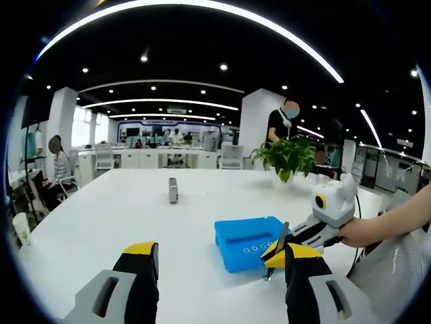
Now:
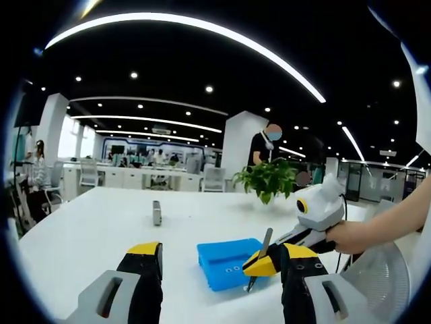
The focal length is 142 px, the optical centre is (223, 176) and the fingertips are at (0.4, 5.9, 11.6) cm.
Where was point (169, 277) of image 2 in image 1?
[184, 256]
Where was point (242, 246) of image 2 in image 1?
[261, 224]
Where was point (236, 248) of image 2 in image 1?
[255, 226]
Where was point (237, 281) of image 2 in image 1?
[254, 263]
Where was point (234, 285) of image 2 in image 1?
[251, 266]
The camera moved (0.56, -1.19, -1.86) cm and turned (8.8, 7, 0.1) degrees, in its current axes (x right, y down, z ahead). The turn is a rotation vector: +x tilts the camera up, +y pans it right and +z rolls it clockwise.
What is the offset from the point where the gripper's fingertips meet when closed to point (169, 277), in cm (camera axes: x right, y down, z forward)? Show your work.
Match in image 1: (184, 256)
Lens distortion: too large to triangulate
Estimated depth ≈ 23.1 cm
Right of the camera ≈ -11.5 cm
Down from the camera ≈ 21.3 cm
Offset = (right, down, depth) - fingertips = (-11.5, 21.3, 23.1) - (0.4, 5.9, 11.6) = (-11.9, 15.4, 11.5) cm
Between the fingers? no
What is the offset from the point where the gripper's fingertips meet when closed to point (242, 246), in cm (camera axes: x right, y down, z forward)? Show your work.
Match in image 1: (261, 224)
Lens distortion: small
Corrected for the turn = (261, 224) rotated by (-8.8, -7, -0.1) degrees = (245, 248)
Parallax in x = 245 - 242 = 3 px, too small to triangulate
Estimated depth ≈ 34.7 cm
Right of the camera ≈ 5.2 cm
Down from the camera ≈ 18.6 cm
Offset = (right, down, depth) - fingertips = (5.2, 18.6, 34.7) - (0.4, 5.9, 11.6) = (4.8, 12.7, 23.1) cm
Between the fingers? no
